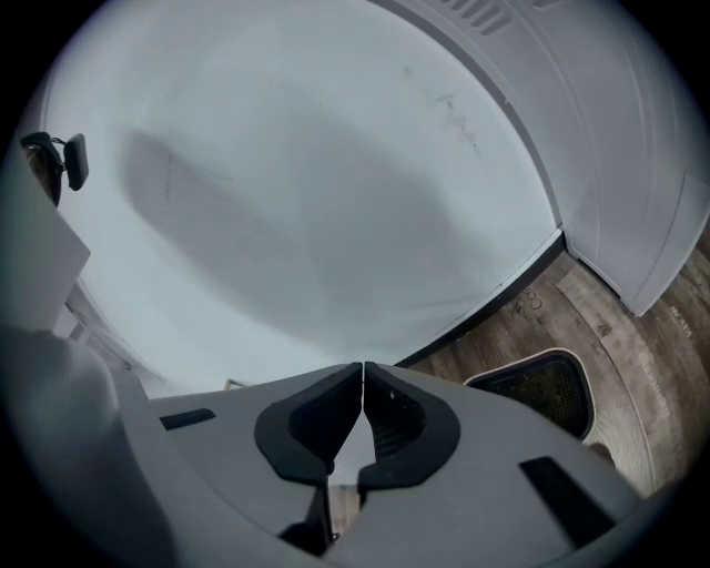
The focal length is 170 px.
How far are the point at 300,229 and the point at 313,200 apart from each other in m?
0.056

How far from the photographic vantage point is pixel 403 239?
0.955 feet

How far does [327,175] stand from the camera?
0.222 metres

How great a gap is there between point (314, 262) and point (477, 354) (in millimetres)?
538

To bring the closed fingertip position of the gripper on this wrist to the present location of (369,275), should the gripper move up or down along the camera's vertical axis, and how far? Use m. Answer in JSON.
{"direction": "up", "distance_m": 0.062}

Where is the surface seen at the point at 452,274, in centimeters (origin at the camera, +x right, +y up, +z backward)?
(21.1, 1.3, -34.4)

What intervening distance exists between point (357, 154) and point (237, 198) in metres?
0.206

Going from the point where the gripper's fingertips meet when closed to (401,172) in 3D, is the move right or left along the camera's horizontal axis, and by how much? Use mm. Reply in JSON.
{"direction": "right", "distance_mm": 72}

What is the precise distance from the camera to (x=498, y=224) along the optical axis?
0.870ft

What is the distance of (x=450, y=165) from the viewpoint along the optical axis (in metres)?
0.208

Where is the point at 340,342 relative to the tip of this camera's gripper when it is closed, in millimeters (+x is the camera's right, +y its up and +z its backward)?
(-46, -134, -379)

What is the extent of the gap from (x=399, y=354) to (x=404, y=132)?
0.605 metres

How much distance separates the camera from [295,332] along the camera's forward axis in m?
0.450

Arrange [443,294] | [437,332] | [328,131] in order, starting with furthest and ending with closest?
[437,332] > [443,294] > [328,131]

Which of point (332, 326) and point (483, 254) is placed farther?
point (332, 326)

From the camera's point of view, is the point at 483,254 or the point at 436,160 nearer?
the point at 436,160

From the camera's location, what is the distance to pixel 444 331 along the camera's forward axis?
477 mm

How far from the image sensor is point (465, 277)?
0.352m

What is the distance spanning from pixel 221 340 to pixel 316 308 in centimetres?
42.2

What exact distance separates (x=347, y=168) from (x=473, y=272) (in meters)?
0.339

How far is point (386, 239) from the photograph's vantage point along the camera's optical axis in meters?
0.290

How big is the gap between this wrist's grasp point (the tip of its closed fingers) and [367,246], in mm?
224

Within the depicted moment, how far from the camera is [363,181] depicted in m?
0.229

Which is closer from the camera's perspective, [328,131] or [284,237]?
[328,131]

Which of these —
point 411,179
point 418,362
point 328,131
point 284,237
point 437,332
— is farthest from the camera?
point 418,362

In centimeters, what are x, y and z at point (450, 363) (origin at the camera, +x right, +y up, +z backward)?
(31.9, -28.4, -49.4)

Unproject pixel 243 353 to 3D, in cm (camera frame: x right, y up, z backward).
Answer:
(-42.8, -27.5, -53.0)
